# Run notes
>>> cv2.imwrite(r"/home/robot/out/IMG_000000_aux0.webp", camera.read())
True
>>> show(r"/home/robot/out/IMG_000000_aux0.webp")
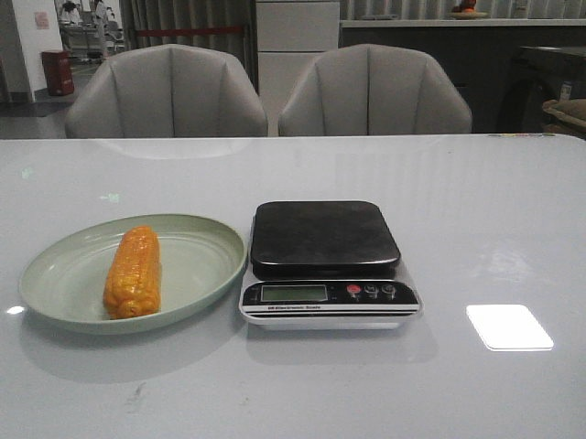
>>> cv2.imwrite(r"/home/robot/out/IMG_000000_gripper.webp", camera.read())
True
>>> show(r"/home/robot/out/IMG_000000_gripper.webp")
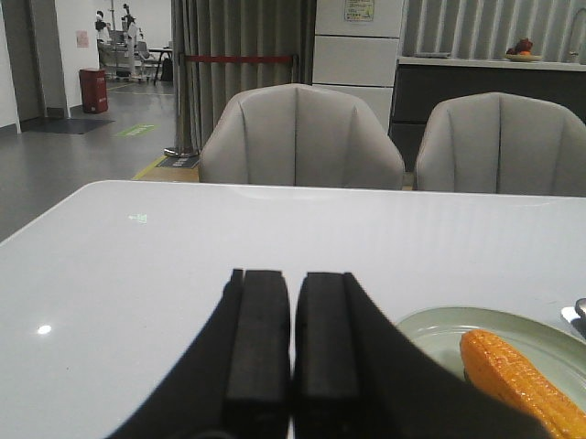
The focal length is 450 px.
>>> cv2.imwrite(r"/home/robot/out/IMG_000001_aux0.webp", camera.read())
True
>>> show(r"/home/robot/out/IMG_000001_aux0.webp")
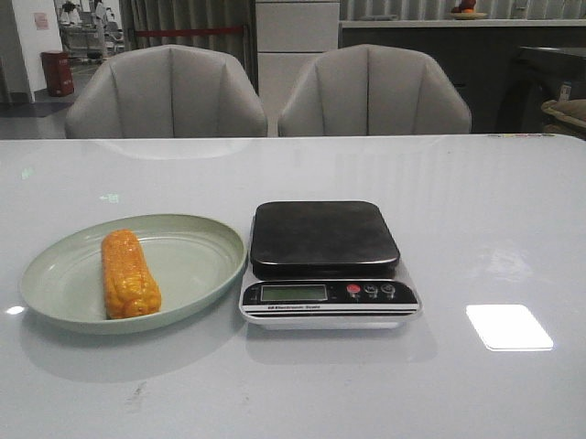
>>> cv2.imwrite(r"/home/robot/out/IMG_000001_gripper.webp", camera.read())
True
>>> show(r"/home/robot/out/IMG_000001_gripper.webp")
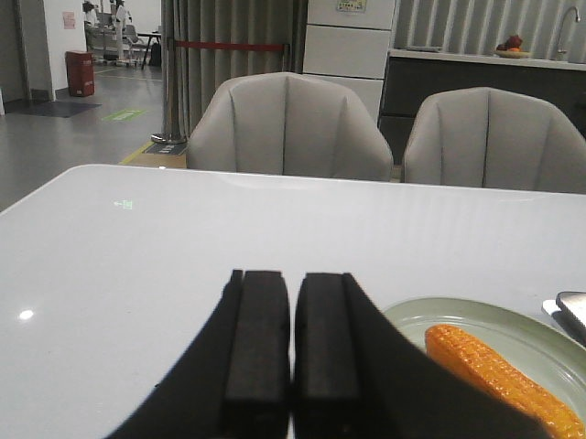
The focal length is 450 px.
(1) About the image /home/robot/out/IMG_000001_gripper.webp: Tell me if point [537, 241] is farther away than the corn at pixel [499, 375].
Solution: Yes
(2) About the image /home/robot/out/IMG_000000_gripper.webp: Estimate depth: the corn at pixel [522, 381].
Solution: Approximately 12.7 inches
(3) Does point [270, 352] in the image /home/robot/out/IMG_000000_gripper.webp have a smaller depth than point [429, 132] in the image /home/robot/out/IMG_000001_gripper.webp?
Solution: Yes
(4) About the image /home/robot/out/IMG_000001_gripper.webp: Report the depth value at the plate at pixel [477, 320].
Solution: Approximately 17.2 inches
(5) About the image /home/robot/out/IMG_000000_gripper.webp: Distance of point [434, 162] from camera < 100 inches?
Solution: Yes
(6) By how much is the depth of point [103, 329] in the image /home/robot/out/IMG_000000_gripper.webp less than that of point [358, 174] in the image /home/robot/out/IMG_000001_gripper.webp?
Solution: 25.7 inches
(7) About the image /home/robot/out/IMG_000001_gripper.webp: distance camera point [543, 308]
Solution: Approximately 17.8 inches
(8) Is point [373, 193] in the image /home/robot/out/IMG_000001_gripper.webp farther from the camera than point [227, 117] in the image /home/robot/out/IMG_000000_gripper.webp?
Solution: No
